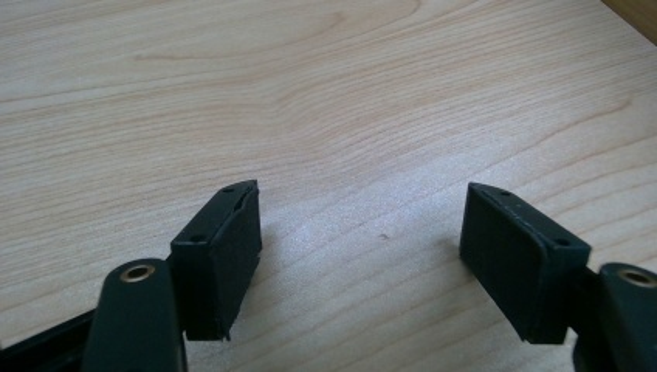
- point (138, 20) vs point (622, 161), which is further away
- point (138, 20)
- point (349, 19) vs point (75, 278), which is further away
- point (349, 19)
- point (28, 244) vs point (256, 47), which is further away
- point (256, 47)
- Checking: how far is point (378, 248) from my camera right now?
- 4.2 in
- What distance separates point (622, 161) from point (138, 20)?
- 8.6 in
